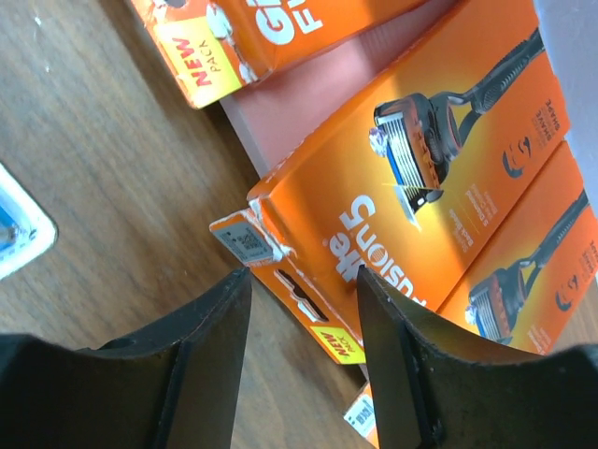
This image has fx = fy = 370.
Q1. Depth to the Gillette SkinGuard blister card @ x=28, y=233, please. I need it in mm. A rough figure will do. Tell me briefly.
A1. Roughly 137 millimeters.

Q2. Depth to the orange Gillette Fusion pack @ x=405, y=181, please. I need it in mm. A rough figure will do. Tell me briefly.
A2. Roughly 156 millimeters.

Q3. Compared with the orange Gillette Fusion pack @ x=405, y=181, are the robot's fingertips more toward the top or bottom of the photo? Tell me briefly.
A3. The robot's fingertips are closer to the bottom edge than the orange Gillette Fusion pack @ x=405, y=181.

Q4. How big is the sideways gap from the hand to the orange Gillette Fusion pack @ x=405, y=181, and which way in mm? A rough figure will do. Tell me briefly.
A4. Maybe 44 millimeters right.

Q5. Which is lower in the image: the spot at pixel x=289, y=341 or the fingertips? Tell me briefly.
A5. The spot at pixel x=289, y=341 is lower in the image.

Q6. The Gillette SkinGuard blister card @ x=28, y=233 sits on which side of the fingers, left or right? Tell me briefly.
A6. Going by the photo, left.

